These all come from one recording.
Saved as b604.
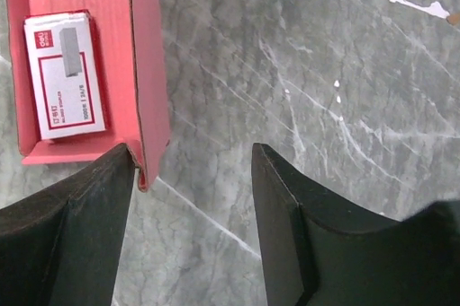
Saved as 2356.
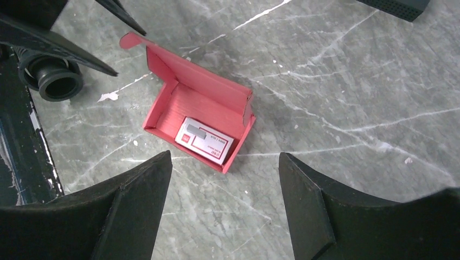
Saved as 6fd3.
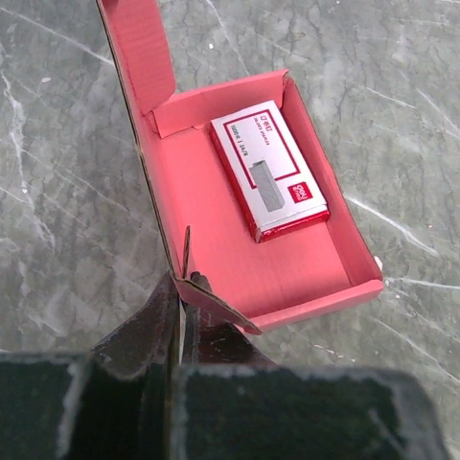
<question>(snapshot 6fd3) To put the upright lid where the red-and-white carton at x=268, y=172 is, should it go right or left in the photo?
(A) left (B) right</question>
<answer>B</answer>
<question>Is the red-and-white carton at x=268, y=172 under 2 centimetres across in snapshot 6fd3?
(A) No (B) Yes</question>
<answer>A</answer>
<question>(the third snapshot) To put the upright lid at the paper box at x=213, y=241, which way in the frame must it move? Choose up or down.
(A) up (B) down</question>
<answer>B</answer>
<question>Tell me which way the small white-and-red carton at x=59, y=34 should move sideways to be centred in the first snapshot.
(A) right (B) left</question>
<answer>A</answer>
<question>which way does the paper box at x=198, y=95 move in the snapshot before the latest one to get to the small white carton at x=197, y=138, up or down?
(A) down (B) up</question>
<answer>A</answer>
